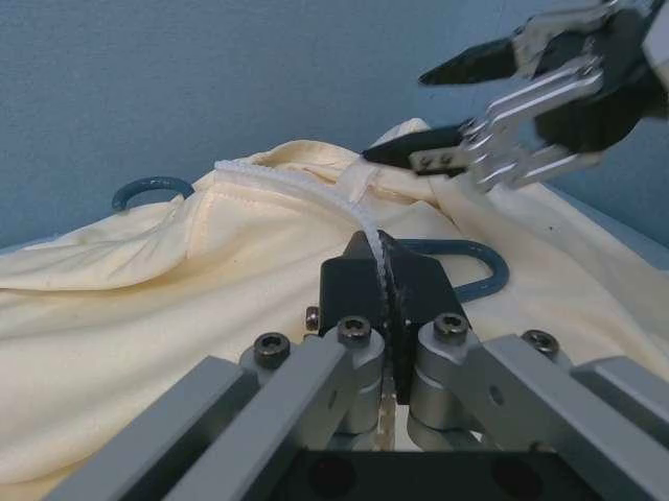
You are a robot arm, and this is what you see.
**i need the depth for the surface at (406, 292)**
roughly 13.7 cm

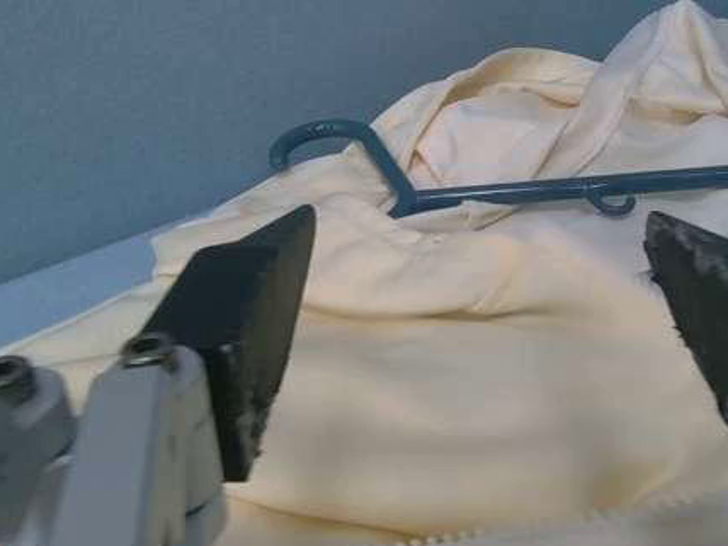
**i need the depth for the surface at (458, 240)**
roughly 23.9 cm

